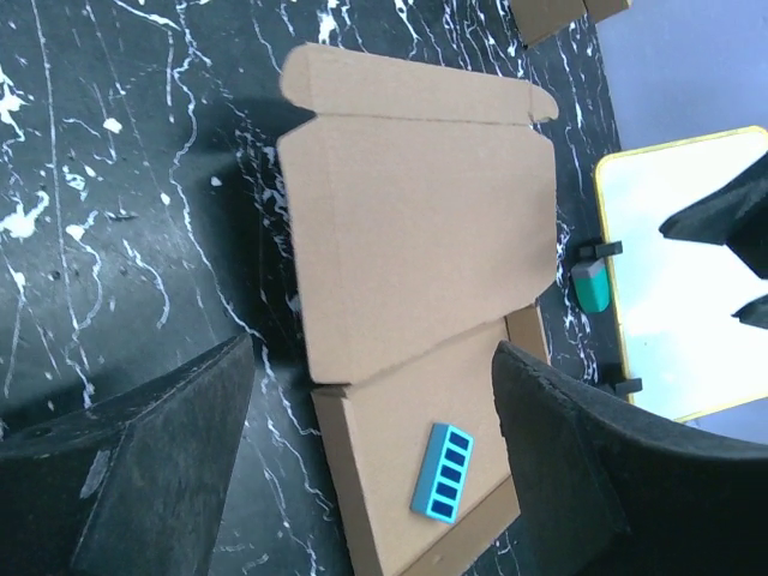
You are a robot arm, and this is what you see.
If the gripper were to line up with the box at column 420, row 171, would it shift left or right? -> right
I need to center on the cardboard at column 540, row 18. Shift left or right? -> right
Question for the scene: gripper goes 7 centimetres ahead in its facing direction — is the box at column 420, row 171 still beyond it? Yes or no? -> yes
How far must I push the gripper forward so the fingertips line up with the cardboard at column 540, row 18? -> 38.9 centimetres
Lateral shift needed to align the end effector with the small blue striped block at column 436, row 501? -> 4.0 centimetres to the right
